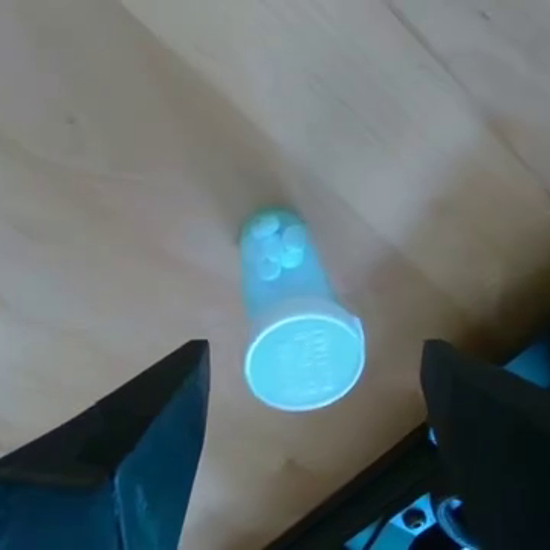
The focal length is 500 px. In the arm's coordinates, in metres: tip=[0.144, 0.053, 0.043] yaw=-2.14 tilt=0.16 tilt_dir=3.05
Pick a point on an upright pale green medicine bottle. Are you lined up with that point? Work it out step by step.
Upright pale green medicine bottle: pixel (297, 330)
Going straight down, the gripper lands at: (327, 346)
Offset right in the image ≈ -0.007 m
Offset up in the image ≈ 0.005 m
Image right, in the arm's axes = (cos(yaw), sin(yaw)) = (cos(-2.14), sin(-2.14)) = (-0.539, -0.842)
Image up, in the arm's axes = (-sin(yaw), cos(yaw)) = (0.842, -0.539)
Move = offset right × image right + offset up × image up = -0.007 × (-0.539, -0.842) + 0.005 × (0.842, -0.539) = (0.008, 0.003) m
Goal = tip + move = (0.144, 0.053) + (0.008, 0.003) = (0.152, 0.056) m
Length of the move = √(0.008² + 0.003²) = 0.009 m
Lined up (within 0.02 m)? 0.009 < 0.02, so yes
